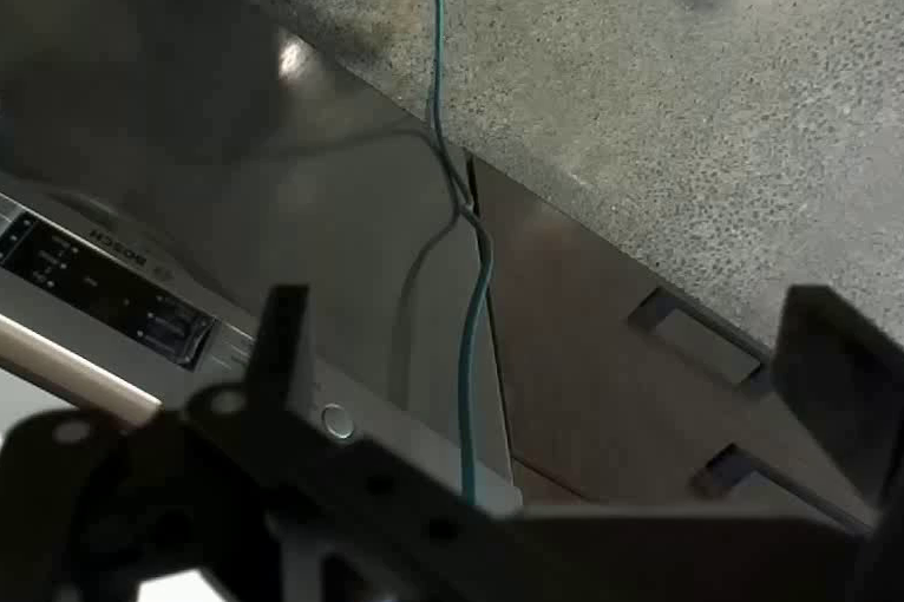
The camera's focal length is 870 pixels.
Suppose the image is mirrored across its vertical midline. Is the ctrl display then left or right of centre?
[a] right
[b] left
[a] right
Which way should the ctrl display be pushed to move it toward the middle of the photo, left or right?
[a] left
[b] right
[b] right
